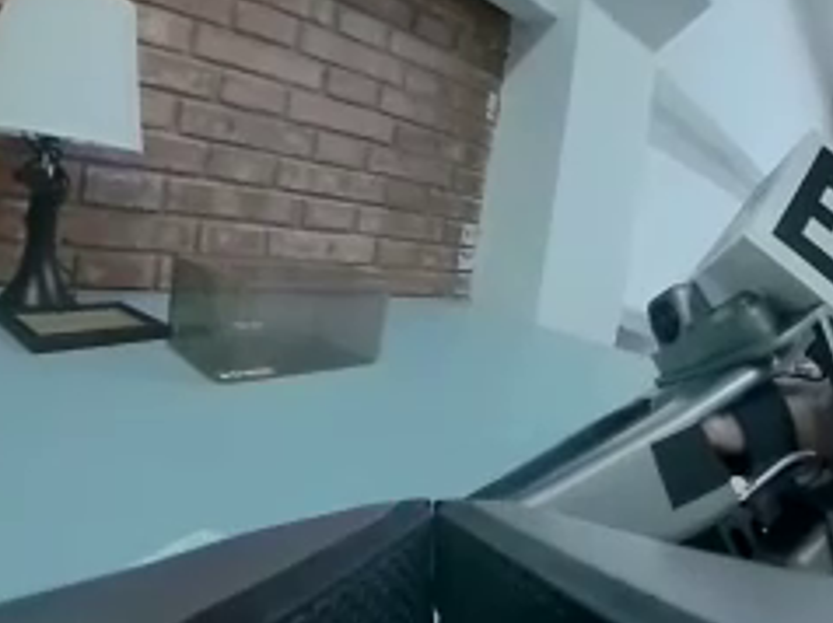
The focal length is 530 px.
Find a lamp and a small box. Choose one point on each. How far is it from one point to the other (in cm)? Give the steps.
Lamp: at (50, 78), depth ≈ 43.8 cm
Small box: at (246, 323), depth ≈ 46.1 cm
Difference across the image ≈ 31.4 cm
Depth difference = 46.1 - 43.8 = 2.3 cm
Total distance = √(difference across the image² + depth difference²) = √(31.4² + 2.3²) = 31.5 cm
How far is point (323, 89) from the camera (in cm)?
89.3
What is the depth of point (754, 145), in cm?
251.2
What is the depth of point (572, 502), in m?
0.137
